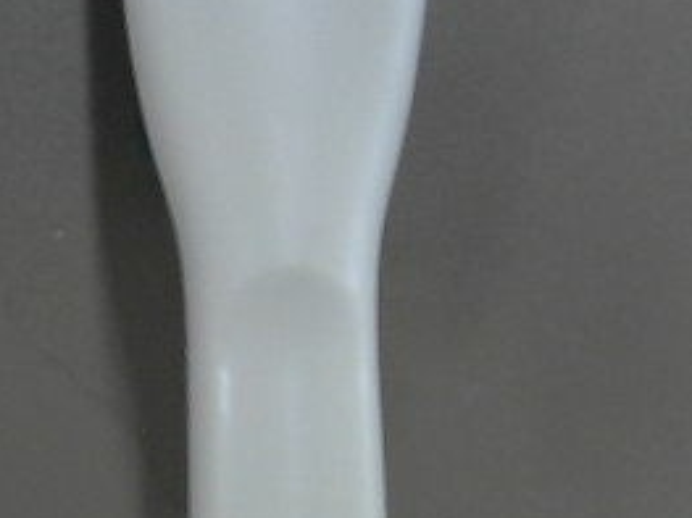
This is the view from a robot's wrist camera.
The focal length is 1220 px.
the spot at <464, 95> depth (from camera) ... 0.210 m
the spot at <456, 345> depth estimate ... 0.211 m
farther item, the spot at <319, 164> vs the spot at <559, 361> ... the spot at <559, 361>
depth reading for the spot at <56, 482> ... 0.199 m
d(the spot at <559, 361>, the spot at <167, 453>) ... 0.069 m
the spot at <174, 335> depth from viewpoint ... 0.202 m
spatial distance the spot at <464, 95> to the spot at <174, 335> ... 0.063 m
